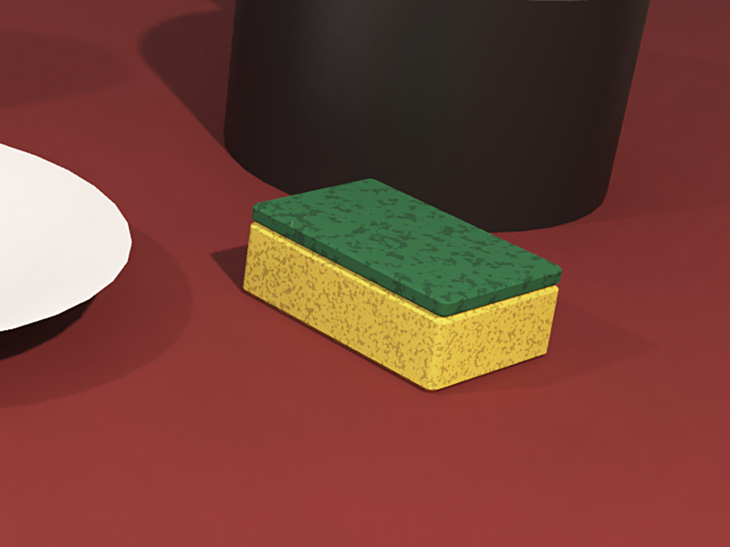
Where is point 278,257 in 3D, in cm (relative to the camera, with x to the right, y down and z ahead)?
(-2.9, -0.5, 68.5)

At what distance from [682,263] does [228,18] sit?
326mm

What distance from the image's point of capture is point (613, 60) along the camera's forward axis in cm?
79.2

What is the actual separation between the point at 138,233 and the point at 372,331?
0.400 feet

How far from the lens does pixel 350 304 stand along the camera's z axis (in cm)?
66.5

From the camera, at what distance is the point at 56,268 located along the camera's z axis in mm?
671

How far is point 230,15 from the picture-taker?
3.364ft

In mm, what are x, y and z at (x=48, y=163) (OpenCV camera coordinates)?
(-114, -40, 727)

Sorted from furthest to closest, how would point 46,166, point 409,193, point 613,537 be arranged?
point 409,193 > point 46,166 > point 613,537

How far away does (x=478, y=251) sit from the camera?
0.679 meters

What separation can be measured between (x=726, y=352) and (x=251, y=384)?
18.1cm

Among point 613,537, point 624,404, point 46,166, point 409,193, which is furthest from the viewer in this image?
point 409,193

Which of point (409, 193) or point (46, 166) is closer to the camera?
point (46, 166)

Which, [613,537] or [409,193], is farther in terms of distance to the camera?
[409,193]

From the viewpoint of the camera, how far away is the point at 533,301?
2.194 feet

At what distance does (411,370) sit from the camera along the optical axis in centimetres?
65.1

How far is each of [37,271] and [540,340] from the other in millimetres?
170

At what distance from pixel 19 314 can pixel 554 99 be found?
0.811ft

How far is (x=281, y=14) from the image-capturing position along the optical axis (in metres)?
0.780

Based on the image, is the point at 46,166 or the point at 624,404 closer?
the point at 624,404

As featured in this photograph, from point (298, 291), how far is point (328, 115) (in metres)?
0.117

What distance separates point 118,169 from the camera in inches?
31.46

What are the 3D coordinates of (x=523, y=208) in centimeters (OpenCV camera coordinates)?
(6.2, -2.6, 79.2)
